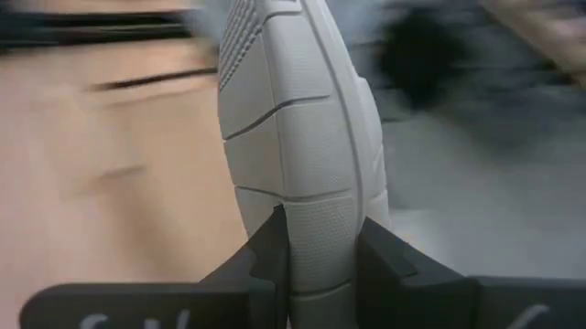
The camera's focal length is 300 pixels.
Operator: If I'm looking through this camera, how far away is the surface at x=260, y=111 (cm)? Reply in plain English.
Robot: From the viewpoint of this photo, the surface at x=260, y=111 is 10.2 centimetres away.
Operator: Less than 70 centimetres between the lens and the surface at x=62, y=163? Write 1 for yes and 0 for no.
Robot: 1
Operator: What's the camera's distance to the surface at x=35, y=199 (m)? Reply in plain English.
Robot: Along the camera's viewing axis, the surface at x=35, y=199 is 0.408 metres out.
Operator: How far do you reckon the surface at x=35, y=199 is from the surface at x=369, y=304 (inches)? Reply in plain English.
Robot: A string stretched from the surface at x=35, y=199 to the surface at x=369, y=304 would measure 19.7 inches.
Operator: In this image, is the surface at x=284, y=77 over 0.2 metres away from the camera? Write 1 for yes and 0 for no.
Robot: 0
